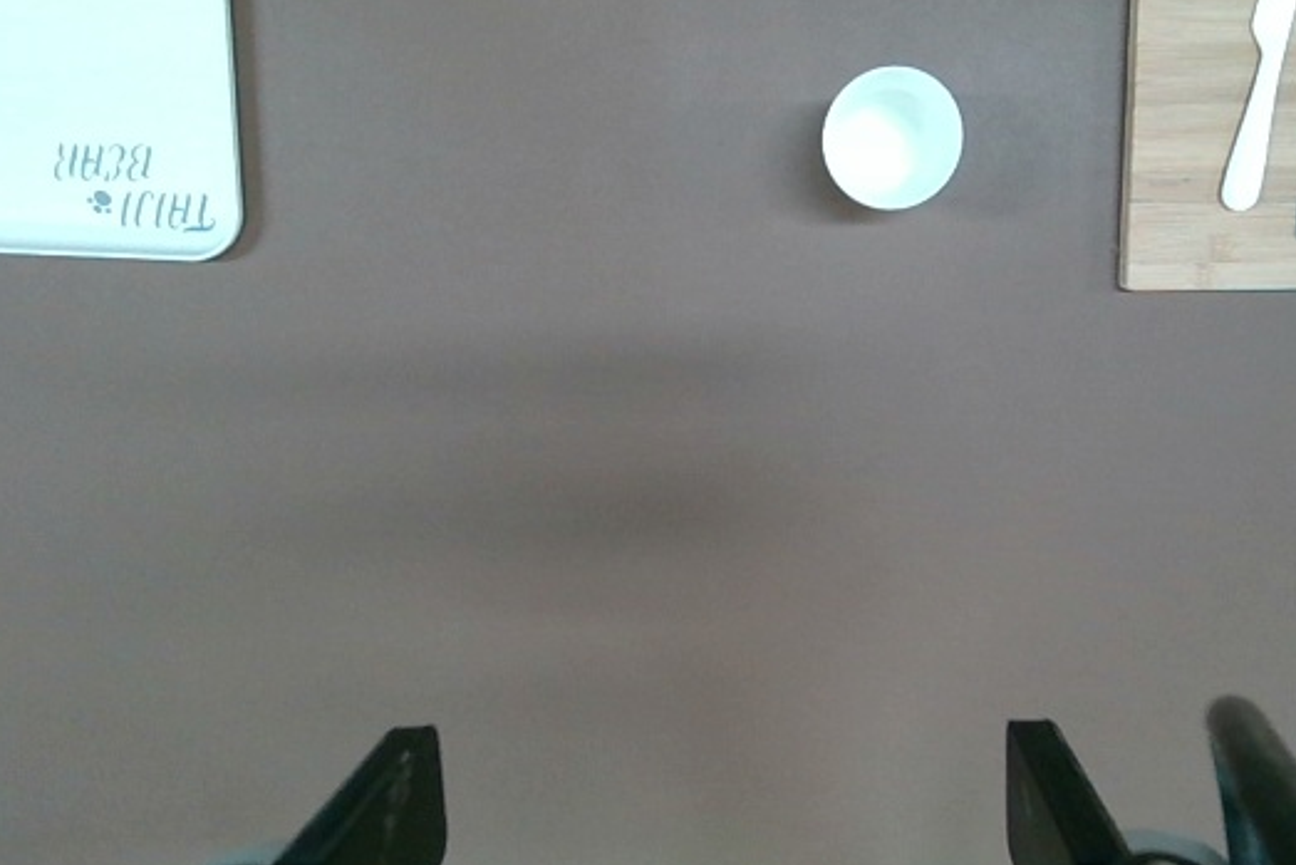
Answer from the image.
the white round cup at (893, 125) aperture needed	7.8 cm
